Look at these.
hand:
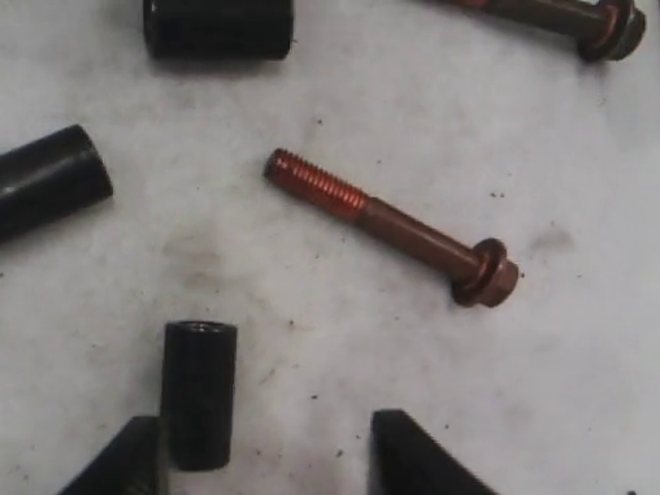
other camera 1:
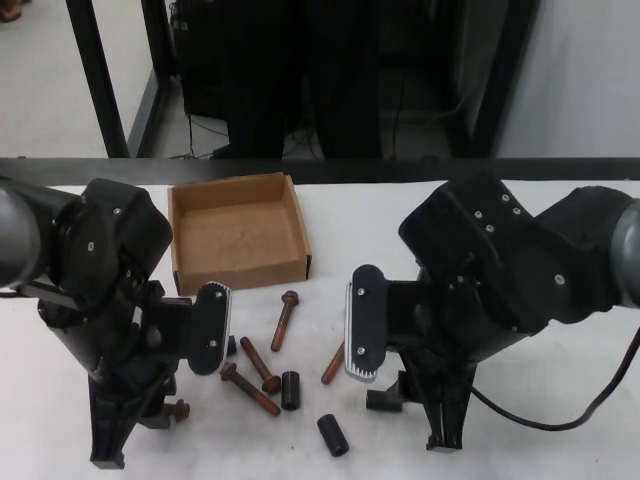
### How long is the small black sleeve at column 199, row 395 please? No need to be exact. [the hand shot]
3 centimetres

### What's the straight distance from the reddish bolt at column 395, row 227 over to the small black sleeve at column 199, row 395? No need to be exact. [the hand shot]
7 centimetres

